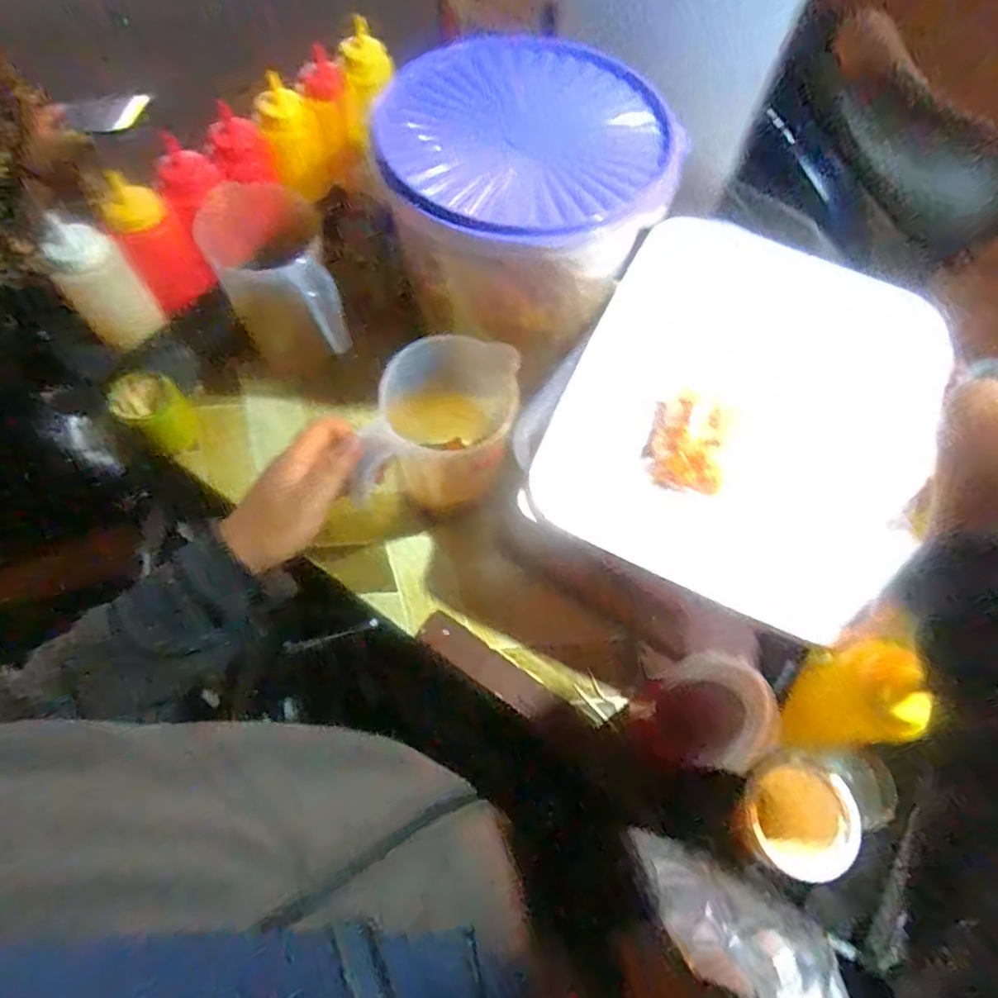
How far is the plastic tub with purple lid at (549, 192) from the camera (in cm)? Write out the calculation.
Opposite edges: (370, 145), (688, 145)
Actual size ≈ 29.7 cm
Size in the image = 688 − 370 = 318 px
Focal length ≈ 600 px
Distance = focal length × actual size ÷ size in the image = 600 × 29.7 ÷ 318 = 56.0 cm
